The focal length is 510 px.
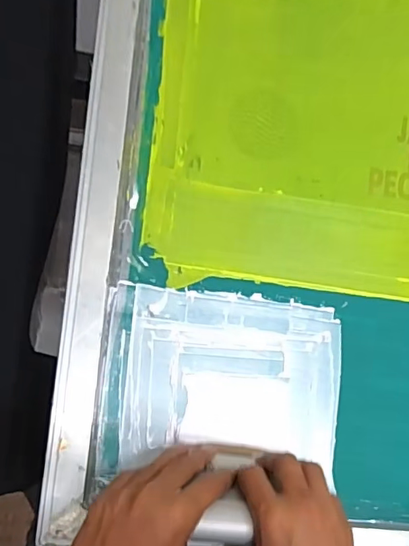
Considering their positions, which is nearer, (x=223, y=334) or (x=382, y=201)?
(x=223, y=334)

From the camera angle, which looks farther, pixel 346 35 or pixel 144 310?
pixel 346 35

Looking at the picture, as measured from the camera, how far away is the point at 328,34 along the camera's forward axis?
1.926ft

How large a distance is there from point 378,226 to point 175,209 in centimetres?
20.3

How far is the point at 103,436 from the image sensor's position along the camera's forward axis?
17.63 inches

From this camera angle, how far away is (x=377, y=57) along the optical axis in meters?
0.59

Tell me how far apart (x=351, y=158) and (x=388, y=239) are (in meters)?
0.09

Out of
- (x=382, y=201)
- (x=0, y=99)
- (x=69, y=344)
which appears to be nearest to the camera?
(x=69, y=344)

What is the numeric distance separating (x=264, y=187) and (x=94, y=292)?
0.20 meters

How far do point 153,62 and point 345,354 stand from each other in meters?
0.34

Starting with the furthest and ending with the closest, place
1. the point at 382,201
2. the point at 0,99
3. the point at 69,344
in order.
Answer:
the point at 0,99
the point at 382,201
the point at 69,344

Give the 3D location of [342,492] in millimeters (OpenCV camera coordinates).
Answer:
(132, 208, 441)

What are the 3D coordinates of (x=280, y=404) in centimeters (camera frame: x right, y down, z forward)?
(7.2, 12.6, 46.4)

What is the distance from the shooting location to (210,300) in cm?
49.4

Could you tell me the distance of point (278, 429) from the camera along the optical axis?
454 millimetres

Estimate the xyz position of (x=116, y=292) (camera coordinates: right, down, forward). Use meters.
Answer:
(-0.080, 0.023, 0.491)

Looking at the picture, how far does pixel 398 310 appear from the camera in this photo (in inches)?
19.88

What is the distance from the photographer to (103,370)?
0.47 meters

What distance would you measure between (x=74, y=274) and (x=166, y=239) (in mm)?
95

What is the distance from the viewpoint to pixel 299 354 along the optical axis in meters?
0.48

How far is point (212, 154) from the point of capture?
539 millimetres

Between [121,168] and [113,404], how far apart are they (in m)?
0.22
